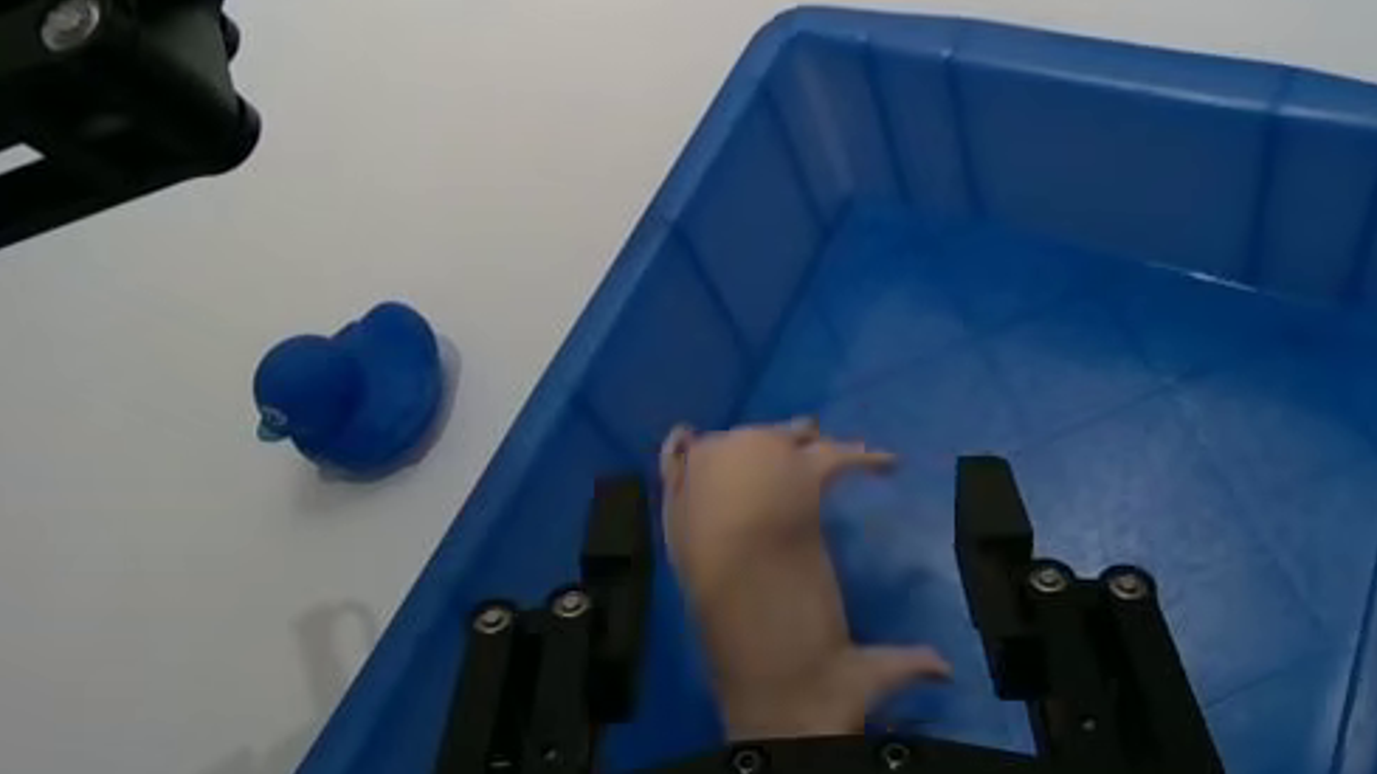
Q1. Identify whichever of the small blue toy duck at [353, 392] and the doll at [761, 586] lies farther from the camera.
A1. The small blue toy duck

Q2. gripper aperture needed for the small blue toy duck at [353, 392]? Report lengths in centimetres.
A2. About 5.4 centimetres

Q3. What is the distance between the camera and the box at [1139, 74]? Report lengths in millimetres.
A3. About 251 millimetres

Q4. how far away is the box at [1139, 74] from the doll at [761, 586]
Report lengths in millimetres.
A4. About 140 millimetres

